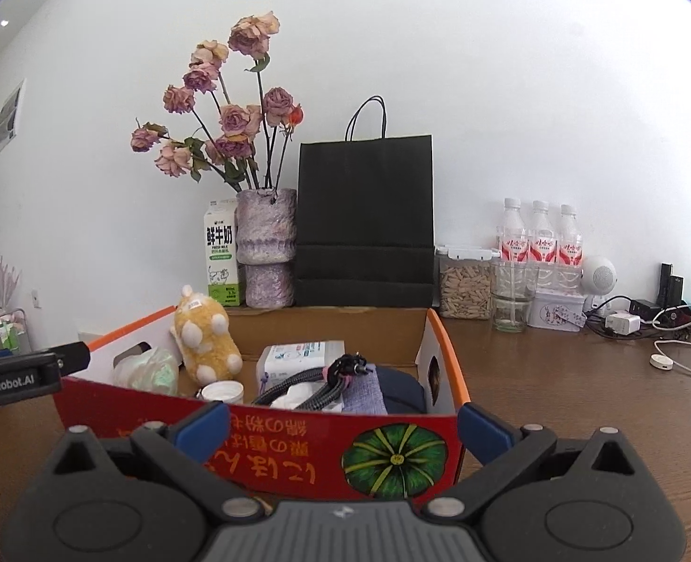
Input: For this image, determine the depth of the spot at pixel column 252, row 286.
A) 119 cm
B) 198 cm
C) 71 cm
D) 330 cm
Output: C
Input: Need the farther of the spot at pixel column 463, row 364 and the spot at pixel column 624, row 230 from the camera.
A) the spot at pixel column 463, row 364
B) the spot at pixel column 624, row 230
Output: B
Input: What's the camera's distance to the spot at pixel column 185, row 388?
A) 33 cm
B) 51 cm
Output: A
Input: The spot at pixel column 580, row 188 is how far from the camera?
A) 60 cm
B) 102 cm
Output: A
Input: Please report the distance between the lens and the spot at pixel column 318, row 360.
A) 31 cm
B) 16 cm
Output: A
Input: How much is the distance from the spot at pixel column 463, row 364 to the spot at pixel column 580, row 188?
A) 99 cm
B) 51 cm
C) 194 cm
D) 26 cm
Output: B
